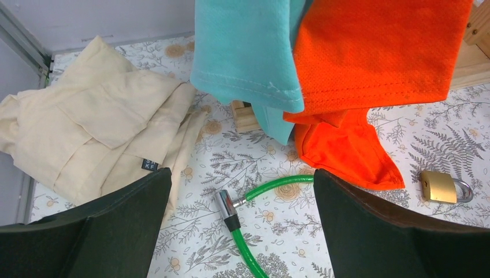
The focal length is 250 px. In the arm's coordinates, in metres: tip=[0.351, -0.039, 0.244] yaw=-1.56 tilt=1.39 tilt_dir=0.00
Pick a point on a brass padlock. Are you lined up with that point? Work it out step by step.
Brass padlock: at (440, 183)
Where the gripper would land if lowered straight down: (241, 234)
Error right in the image ≈ 0.303 m
Error up in the image ≈ 0.071 m
Image right, in the arm's axes = (cos(yaw), sin(yaw)) = (cos(-1.56), sin(-1.56)) = (0.011, -1.000)
Image up, in the arm's axes = (-sin(yaw), cos(yaw)) = (1.000, 0.011)
Move = error right * image right + error up * image up = 0.303 * (0.011, -1.000) + 0.071 * (1.000, 0.011) = (0.074, -0.302) m
Goal = tip + move = (0.351, -0.039) + (0.074, -0.302) = (0.425, -0.341) m
Length of the move = sqrt(0.074^2 + (-0.302)^2) = 0.311 m
Lined up (within 0.02 m)? 0.311 >= 0.02, so no
